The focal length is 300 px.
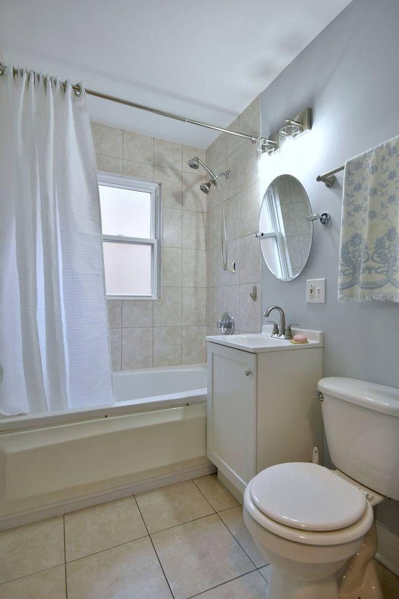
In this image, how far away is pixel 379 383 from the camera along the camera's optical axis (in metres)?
1.25

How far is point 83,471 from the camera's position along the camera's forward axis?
4.83 feet

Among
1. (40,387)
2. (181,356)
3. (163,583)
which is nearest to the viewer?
(163,583)

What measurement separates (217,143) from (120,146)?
837mm

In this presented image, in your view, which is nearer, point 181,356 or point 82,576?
point 82,576

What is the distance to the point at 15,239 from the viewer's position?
145cm

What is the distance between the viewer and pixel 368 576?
3.35 ft

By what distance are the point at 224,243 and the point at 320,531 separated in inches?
78.3

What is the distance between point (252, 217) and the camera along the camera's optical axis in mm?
2170

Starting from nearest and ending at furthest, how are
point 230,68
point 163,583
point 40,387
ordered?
point 163,583 → point 40,387 → point 230,68

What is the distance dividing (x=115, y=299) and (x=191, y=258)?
0.79 metres

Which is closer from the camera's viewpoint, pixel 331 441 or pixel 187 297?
pixel 331 441

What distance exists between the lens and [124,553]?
1232mm

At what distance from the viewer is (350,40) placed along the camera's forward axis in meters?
1.42

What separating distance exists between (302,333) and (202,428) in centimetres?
79

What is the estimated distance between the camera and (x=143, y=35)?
5.41ft

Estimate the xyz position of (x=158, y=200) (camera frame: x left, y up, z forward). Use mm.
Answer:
(366, 884, 2711)

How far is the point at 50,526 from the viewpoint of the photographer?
1.38m

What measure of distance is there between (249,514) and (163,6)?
218 centimetres

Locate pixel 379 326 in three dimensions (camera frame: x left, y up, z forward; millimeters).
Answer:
(-748, -111, 1253)

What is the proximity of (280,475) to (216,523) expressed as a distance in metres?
0.61

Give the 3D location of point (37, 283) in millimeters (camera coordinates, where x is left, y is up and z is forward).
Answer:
(782, 78, 1454)
